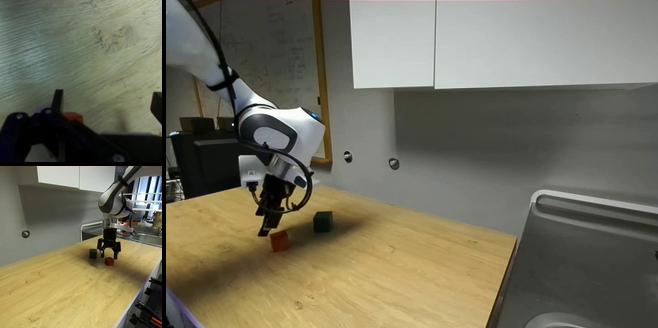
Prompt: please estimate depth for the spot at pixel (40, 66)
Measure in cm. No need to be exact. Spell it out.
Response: Twenty-one centimetres

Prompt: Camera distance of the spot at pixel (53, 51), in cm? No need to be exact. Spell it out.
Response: Twenty-two centimetres

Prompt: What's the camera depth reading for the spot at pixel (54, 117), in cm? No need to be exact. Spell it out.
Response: Eleven centimetres

